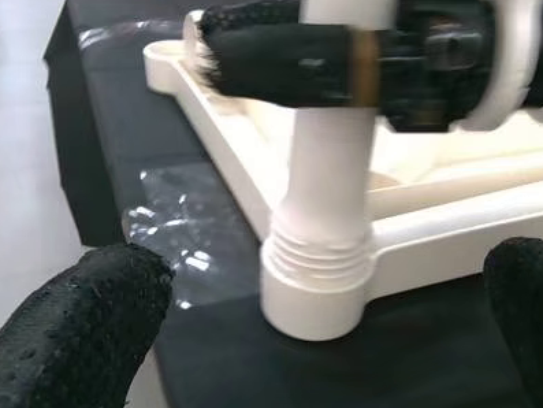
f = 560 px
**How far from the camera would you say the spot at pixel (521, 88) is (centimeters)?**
It's about 20.9 centimeters away.

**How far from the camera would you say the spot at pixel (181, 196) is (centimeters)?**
It's about 40.4 centimeters away.

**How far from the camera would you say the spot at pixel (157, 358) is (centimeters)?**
It's about 28.7 centimeters away.

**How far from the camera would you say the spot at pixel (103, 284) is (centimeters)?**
It's about 8.5 centimeters away.

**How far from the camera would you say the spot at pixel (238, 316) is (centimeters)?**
It's about 31.0 centimeters away.

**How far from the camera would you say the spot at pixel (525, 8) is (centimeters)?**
It's about 19.9 centimeters away.

